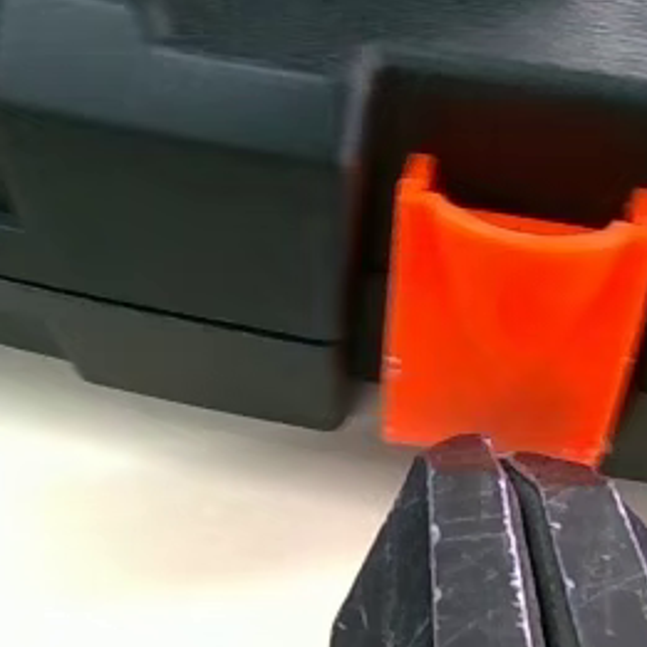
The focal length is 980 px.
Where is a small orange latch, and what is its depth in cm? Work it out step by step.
Pixel: (516, 316)
Edges: (389, 296), (642, 328)
Size in the image = √((642 − 389)² + (328 − 296)²) = 255 px
Actual size ≈ 2.8 cm
Depth = focal length × actual size / size in the image = 980 × 2.8 / 255 = 10.8 cm
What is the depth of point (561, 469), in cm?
9.6
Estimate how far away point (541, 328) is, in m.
0.106
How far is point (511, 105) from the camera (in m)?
0.103
